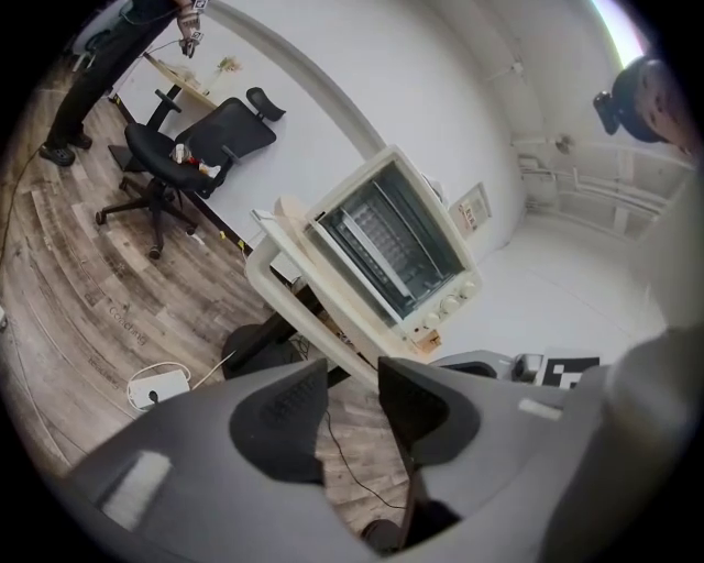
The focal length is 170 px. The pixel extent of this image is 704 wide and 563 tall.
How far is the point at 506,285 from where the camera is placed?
54.00 inches

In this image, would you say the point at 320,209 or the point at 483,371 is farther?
the point at 320,209

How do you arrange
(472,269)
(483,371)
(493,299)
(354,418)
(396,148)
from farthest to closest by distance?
(493,299), (354,418), (472,269), (396,148), (483,371)

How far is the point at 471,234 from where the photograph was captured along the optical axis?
5.080 feet

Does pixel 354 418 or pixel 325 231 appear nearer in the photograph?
pixel 325 231

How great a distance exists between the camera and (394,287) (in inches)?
16.57

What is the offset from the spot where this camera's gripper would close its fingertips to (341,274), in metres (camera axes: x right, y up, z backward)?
(-0.036, 0.066, -0.237)

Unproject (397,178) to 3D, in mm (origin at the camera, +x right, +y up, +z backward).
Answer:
(95, 227, -329)

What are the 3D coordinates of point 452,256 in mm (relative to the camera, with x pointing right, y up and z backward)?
(245, 60, -379)

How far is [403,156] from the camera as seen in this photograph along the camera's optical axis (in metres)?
0.291

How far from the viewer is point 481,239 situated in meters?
1.587

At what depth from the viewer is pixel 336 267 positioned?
0.348 meters

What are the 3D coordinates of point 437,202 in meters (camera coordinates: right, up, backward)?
(0.182, 0.172, -0.325)

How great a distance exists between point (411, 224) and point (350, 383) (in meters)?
1.411

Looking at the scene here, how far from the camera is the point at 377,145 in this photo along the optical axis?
109.3cm

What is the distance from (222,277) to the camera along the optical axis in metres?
0.916

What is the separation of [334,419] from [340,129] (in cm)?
206.3

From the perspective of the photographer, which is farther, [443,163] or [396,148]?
[443,163]

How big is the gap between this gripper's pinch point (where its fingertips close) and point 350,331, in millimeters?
126

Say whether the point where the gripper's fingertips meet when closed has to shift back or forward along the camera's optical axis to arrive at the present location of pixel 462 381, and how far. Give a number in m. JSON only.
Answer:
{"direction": "back", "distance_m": 0.058}

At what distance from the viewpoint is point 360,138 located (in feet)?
3.467

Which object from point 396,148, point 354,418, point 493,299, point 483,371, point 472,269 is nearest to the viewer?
point 483,371

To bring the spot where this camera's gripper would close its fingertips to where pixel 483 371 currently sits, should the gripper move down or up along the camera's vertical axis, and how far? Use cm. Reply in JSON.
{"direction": "down", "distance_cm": 5.5}

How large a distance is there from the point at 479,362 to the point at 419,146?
4.966 feet

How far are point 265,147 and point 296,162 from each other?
0.267 m

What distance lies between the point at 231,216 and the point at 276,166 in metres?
0.538

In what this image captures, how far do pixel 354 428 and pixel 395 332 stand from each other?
42.31 inches
